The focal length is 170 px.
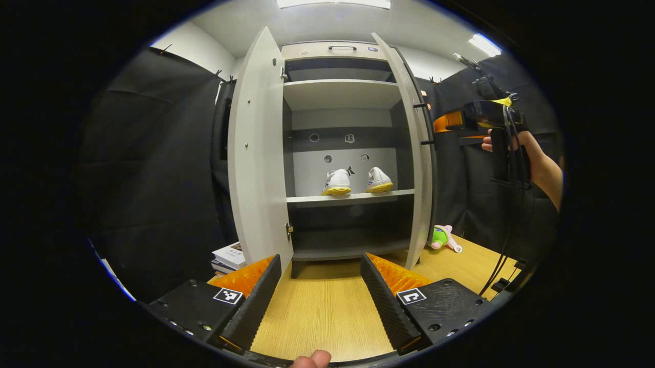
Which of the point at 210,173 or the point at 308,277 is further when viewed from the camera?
the point at 210,173

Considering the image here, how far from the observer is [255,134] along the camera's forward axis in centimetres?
28.3

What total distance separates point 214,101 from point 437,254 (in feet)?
4.947

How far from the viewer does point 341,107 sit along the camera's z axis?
0.680 m

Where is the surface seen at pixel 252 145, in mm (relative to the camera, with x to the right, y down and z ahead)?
(-136, -83, 272)

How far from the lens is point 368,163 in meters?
0.724

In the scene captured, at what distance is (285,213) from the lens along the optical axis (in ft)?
1.507

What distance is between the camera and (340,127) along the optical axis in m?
0.699

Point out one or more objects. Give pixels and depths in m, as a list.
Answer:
- wooden table [322,306]: 0.323 m
- grey shoe cabinet [340,92]: 0.530 m

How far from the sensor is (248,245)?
0.225 meters

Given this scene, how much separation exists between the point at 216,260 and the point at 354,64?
3.453 feet

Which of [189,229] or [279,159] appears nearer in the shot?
[279,159]

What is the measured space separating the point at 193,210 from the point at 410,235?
39.28 inches

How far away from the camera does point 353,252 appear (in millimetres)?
453

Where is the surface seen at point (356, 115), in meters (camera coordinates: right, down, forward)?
(0.144, -0.370, 0.692)

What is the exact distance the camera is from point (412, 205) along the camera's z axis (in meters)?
0.535

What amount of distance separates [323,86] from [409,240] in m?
0.681

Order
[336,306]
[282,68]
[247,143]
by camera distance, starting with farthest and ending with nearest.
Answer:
[282,68] → [336,306] → [247,143]
